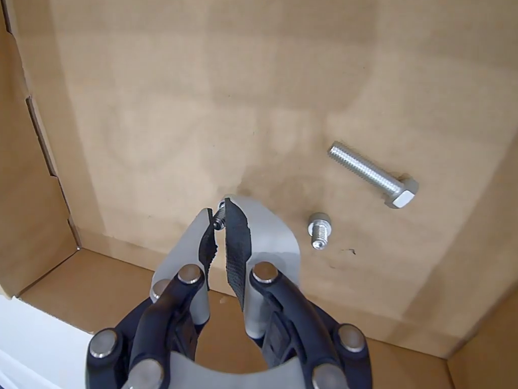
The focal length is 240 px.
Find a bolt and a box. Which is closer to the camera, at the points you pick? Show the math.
Bolt: pixel (400, 194), depth ≈ 9.9 cm
Box: pixel (101, 98), depth ≈ 13.9 cm
Comparison: 9.9 < 13.9
Closer: bolt
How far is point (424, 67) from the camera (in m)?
0.084
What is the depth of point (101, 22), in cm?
11.6
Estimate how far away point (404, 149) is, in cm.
10.0
